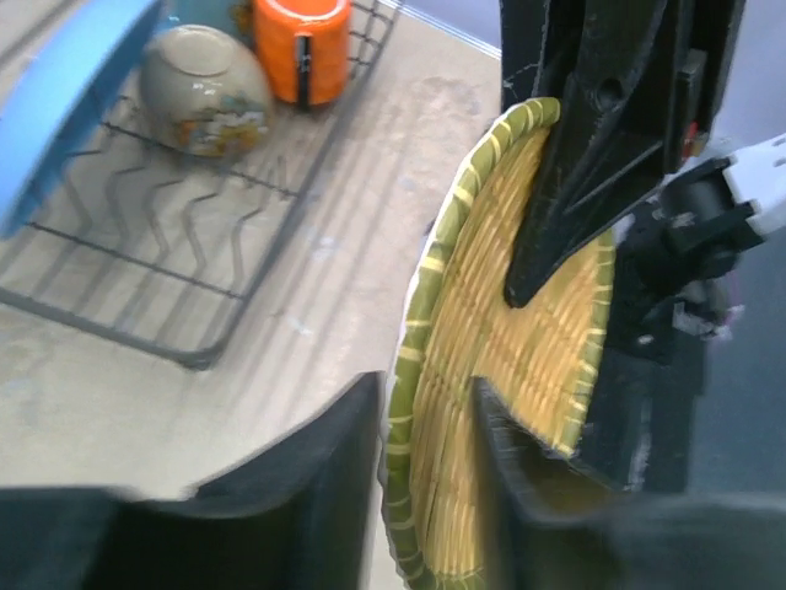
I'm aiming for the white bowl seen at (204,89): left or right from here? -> Left
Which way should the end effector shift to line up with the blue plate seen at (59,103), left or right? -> Left
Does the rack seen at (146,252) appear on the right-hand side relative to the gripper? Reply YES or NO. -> NO
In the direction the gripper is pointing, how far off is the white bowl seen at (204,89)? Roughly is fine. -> 0.33 metres
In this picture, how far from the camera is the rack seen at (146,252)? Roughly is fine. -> 0.43 metres
